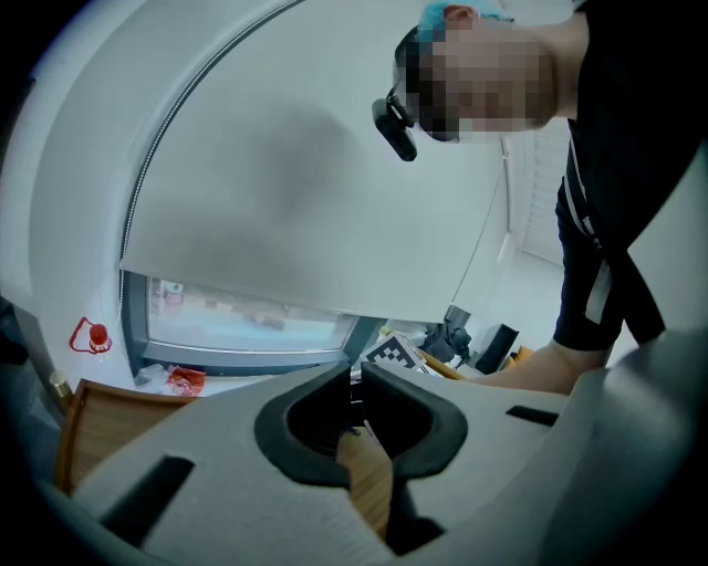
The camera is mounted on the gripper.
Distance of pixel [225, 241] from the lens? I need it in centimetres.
27.3 cm
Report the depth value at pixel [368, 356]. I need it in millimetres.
221 mm
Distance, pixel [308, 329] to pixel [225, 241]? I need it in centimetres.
73.2 cm
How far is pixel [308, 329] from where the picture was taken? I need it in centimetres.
91.3 cm
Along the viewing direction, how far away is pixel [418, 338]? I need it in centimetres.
145.8 cm
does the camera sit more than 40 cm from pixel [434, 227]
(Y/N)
Y
